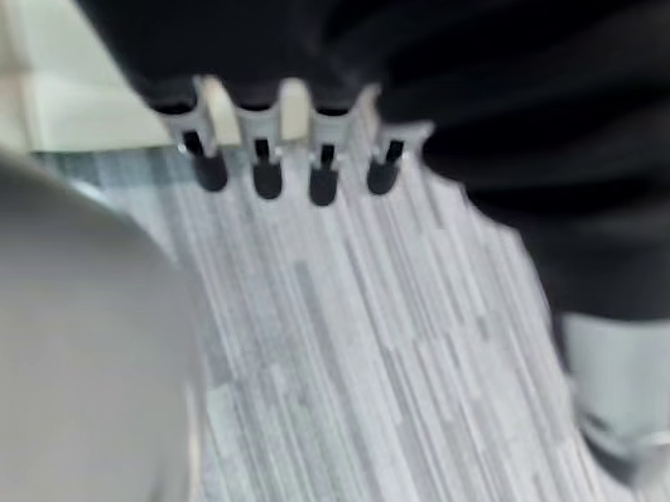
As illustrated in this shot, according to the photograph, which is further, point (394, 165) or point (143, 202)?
point (143, 202)

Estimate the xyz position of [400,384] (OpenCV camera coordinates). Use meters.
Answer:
(0.136, 0.279, 0.797)

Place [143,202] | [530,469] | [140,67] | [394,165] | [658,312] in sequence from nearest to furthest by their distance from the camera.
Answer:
[140,67], [658,312], [394,165], [143,202], [530,469]

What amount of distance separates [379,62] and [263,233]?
0.667 m

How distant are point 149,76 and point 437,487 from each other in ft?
2.967

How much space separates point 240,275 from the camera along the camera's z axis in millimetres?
680

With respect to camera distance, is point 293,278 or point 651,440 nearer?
point 651,440

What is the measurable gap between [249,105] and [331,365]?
2.151 feet

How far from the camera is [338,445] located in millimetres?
697

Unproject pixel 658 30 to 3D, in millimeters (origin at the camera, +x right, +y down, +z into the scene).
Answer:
(58, -40, 72)

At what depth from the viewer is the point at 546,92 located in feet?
0.198

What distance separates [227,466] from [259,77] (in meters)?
0.637

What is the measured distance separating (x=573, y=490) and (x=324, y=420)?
745 mm

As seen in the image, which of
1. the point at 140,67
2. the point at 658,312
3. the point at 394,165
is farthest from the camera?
the point at 394,165

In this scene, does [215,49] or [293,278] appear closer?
[215,49]

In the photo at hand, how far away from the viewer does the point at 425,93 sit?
0.067 meters

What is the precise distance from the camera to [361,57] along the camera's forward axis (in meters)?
0.070

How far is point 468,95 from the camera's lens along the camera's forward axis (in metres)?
0.064

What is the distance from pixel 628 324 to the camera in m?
0.160

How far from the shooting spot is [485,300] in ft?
3.224

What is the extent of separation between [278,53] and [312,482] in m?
0.718

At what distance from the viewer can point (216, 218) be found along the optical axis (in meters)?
0.683

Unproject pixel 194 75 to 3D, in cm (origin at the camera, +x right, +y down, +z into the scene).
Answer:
(-3.8, -4.7, 10.3)
